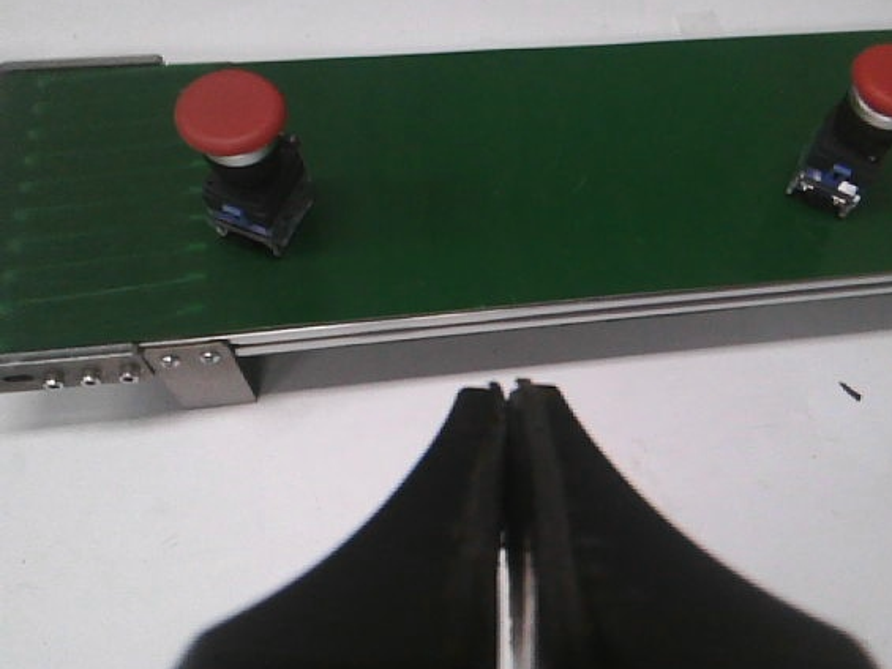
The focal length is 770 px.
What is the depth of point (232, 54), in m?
0.481
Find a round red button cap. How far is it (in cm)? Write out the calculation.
Pixel: (229, 112)
Opposite edges: (176, 112), (284, 112)
Span in the image = 284 - 176 = 108 px
Actual span: about 3.8 cm
Depth = focal length * actual span / span in the image = 770 * 3.8 / 108 = 27.1 cm
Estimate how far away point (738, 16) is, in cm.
53.5
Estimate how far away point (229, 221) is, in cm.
31.8
